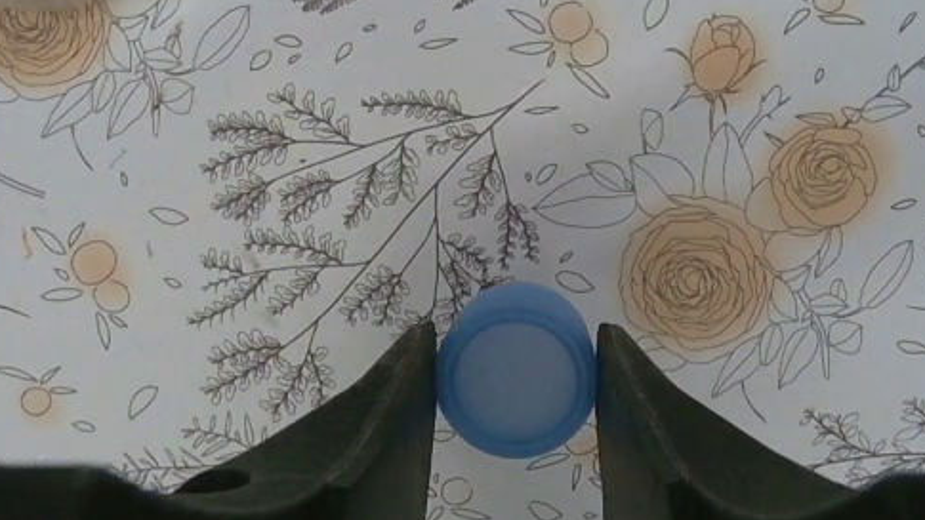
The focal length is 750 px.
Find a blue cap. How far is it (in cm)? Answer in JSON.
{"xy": [517, 362], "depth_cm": 14.1}
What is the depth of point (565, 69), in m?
0.19
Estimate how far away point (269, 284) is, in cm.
19.5
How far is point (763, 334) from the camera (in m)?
0.19
